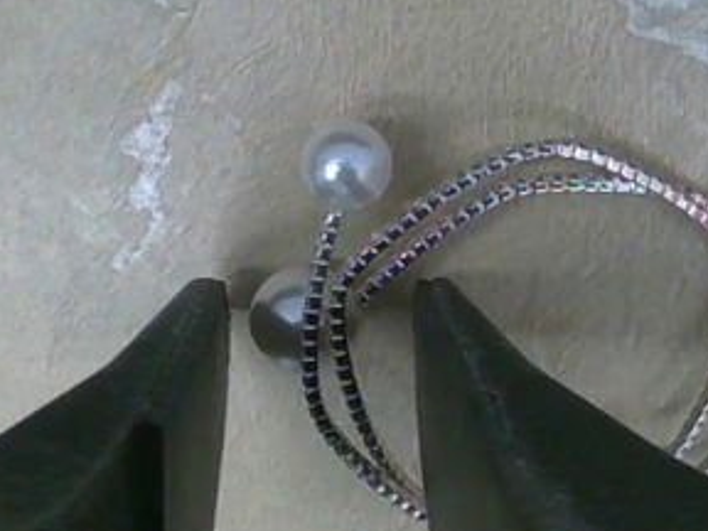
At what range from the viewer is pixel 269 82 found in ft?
0.461

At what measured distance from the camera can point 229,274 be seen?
0.508 feet

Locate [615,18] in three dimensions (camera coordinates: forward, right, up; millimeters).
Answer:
(132, 33, 31)

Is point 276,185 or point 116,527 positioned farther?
point 276,185

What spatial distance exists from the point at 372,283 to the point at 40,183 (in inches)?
1.94

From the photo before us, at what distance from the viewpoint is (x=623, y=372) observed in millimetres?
156

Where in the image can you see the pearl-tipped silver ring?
(347, 168)

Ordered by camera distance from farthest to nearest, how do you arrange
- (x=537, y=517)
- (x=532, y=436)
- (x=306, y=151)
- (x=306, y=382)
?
(x=306, y=382), (x=306, y=151), (x=532, y=436), (x=537, y=517)

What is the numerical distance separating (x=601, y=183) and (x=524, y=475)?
0.065 m

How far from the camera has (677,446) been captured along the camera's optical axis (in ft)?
0.524

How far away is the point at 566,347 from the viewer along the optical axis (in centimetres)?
15.5

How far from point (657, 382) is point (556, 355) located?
1.5 cm

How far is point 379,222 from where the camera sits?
14.8 cm

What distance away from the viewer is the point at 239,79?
0.462 ft

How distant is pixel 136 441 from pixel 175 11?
0.067 meters

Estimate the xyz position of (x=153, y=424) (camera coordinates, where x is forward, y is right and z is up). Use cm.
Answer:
(9.3, -1.7, -1.4)

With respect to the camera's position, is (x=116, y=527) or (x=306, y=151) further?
(x=306, y=151)

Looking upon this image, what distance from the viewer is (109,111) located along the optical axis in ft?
0.474
